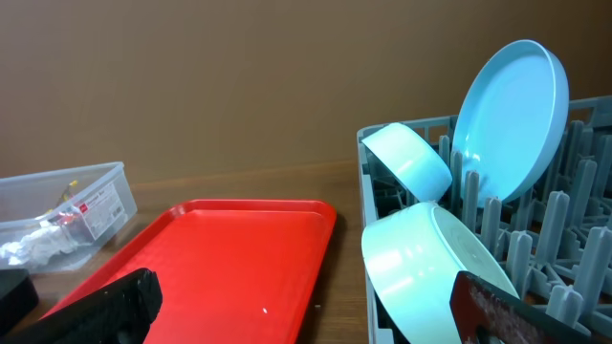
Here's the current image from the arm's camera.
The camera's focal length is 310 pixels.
Along the gripper's pointing direction, the dishwasher rack at (583, 172) lies ahead of the fingertips by 0.202 m.
The side of the gripper that the dishwasher rack at (583, 172) is on is the right.
